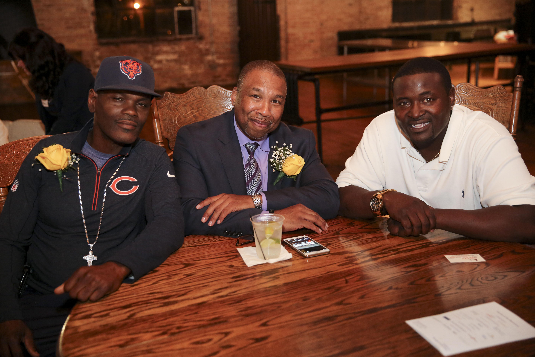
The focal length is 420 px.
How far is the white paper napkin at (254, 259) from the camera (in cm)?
143.6
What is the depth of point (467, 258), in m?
1.40
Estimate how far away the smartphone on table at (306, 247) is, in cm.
150.0
